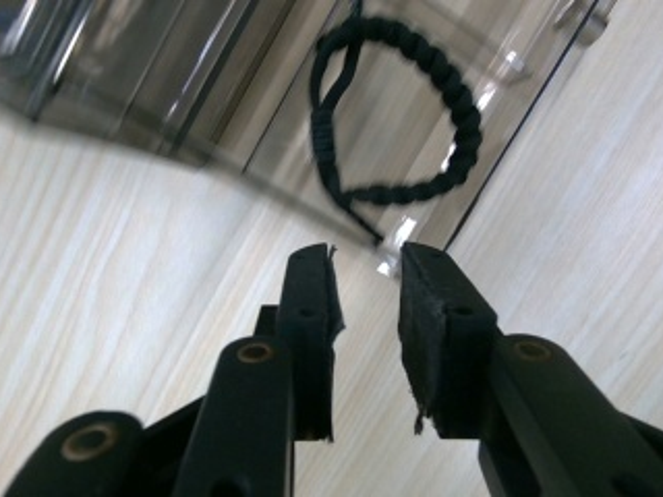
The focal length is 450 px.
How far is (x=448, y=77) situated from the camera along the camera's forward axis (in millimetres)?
148

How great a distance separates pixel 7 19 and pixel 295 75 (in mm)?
115

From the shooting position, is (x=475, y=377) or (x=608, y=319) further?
(x=608, y=319)

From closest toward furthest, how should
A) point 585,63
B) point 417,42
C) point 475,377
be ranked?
point 475,377 → point 417,42 → point 585,63

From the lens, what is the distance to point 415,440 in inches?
7.78

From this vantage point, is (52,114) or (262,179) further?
(262,179)

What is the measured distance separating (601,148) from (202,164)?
0.166 m

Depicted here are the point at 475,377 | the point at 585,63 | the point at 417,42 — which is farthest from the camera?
the point at 585,63

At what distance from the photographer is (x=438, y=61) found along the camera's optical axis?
0.146 meters

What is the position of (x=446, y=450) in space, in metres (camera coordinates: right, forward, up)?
(0.051, 0.198, -0.089)

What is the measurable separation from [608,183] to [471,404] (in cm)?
15.3

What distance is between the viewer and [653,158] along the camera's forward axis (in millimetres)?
184

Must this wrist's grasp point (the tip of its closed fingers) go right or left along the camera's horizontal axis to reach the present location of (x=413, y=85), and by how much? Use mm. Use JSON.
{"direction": "right", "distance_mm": 24}

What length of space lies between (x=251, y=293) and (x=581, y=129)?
0.502ft

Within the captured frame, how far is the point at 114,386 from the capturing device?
0.199 m

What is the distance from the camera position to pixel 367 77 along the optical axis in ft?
0.605

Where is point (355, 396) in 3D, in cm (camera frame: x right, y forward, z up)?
(1.0, 19.6, -6.5)

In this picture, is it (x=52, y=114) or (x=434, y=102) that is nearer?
(x=52, y=114)

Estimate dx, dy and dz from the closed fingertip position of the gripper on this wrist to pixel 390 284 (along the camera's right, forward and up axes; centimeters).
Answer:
(1.6, 7.8, -0.8)

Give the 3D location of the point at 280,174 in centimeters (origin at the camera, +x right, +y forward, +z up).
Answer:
(-2.1, 18.9, 3.1)

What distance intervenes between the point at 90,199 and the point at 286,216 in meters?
0.085

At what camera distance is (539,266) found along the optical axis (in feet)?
0.621

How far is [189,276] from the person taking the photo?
0.635 ft

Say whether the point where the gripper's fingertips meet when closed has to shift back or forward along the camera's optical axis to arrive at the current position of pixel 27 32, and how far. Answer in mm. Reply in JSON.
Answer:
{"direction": "back", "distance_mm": 31}

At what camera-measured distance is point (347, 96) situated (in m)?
0.185

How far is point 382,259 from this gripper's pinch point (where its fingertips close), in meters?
0.078

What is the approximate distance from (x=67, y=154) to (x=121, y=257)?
4.9 cm
